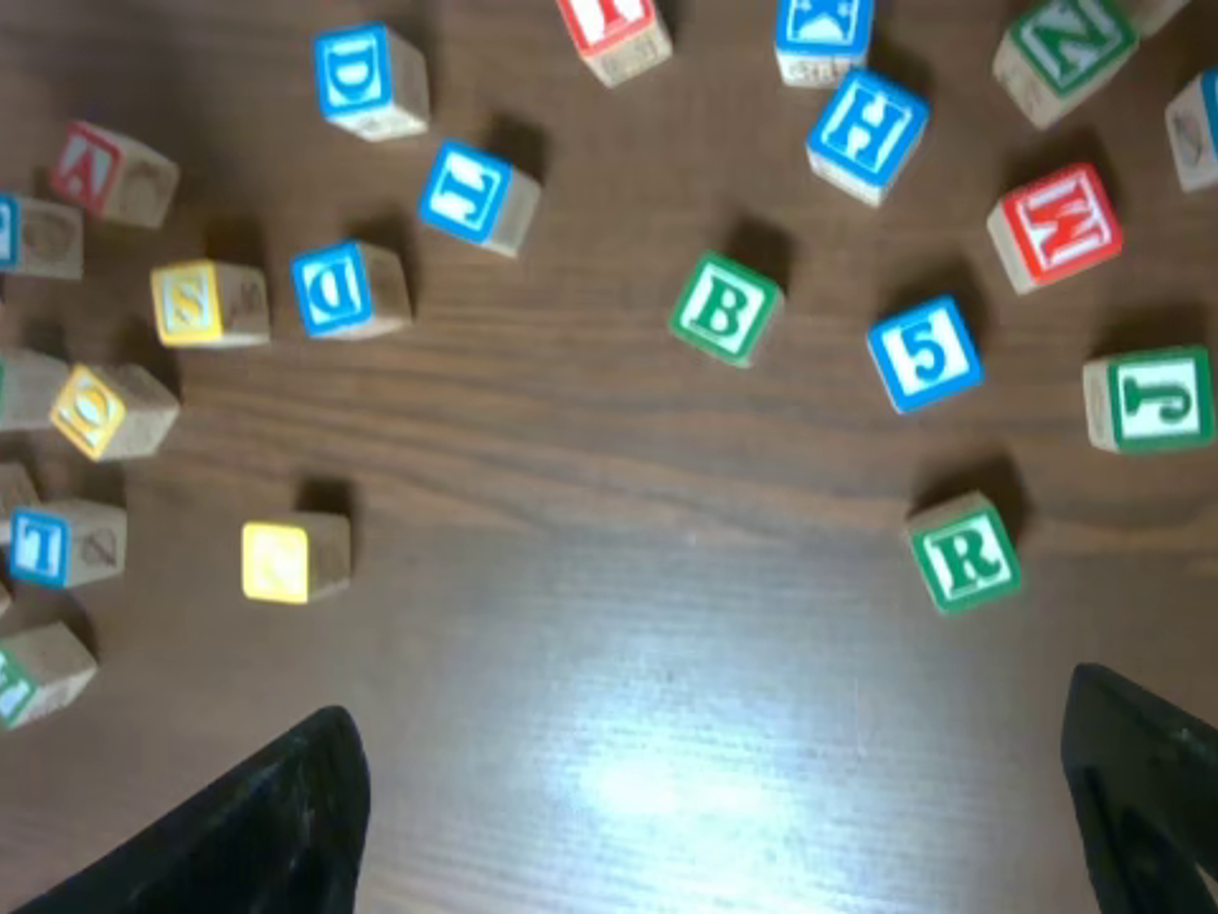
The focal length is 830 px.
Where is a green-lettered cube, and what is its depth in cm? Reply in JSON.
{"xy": [1148, 389], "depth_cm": 26.1}
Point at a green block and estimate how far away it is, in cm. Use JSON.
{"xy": [732, 295], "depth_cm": 28.5}
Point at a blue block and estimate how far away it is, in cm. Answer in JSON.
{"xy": [924, 346], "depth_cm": 27.3}
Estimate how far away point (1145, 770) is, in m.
0.078
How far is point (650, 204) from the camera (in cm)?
31.9
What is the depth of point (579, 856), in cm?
34.9
